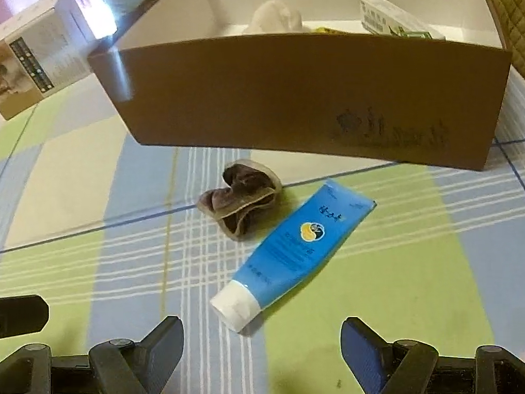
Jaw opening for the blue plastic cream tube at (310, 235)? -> About 43 millimeters across.
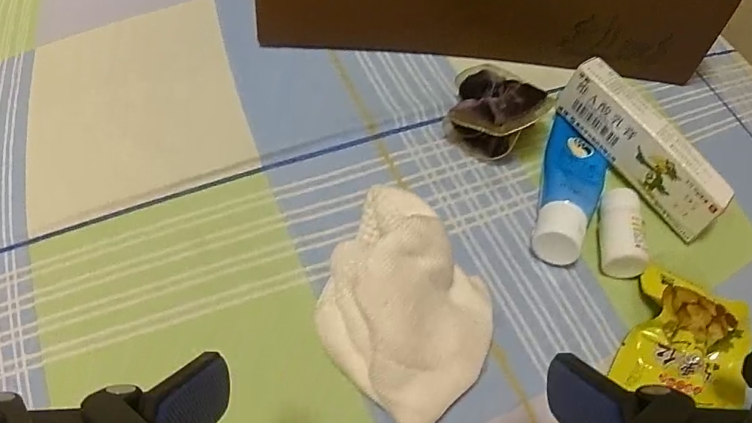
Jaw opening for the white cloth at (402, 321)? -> About 88 millimeters across.
